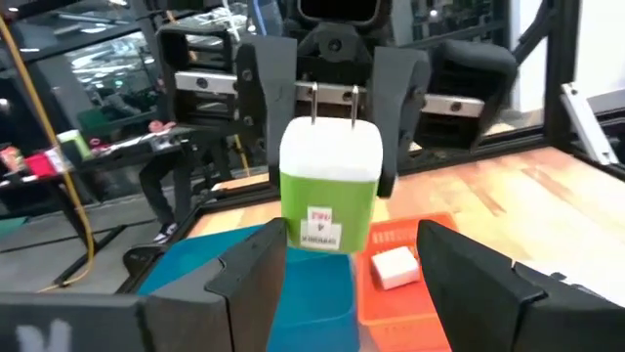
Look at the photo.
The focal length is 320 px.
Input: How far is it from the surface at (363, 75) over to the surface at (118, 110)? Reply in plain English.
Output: Approximately 3695 millimetres.
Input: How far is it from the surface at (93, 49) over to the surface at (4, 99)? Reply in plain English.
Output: Approximately 921 millimetres.
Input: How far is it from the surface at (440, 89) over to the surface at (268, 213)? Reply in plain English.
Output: Approximately 482 millimetres.
